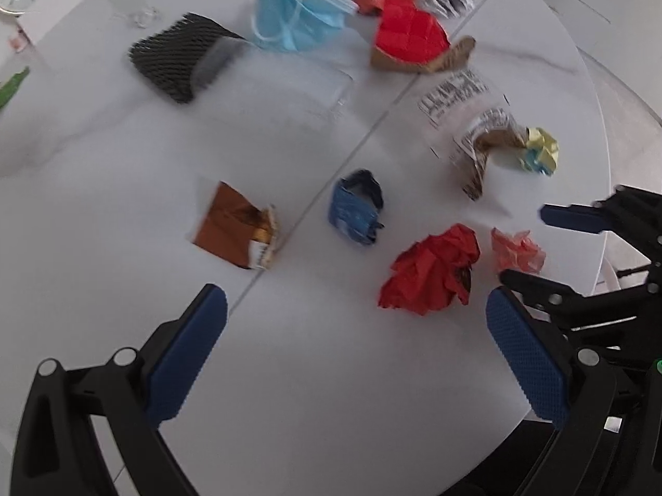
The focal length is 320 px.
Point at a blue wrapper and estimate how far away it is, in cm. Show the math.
Pixel: (356, 206)
Endpoints: (354, 241), (357, 170)
Size in pixels = √((357 − 354)² + (241 − 170)²) = 71 px
Actual size ≈ 4.9 cm
Distance from the camera = focal length × actual size ÷ size in pixels = 320 × 4.9 ÷ 71 = 22.1 cm
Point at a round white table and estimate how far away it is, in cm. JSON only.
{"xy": [310, 386], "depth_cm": 19.0}
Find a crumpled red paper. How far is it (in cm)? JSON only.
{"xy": [431, 271], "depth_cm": 18.3}
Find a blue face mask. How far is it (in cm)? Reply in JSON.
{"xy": [291, 12], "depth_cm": 25.3}
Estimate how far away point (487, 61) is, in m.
0.313
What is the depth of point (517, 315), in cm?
8.7
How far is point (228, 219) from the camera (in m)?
0.217
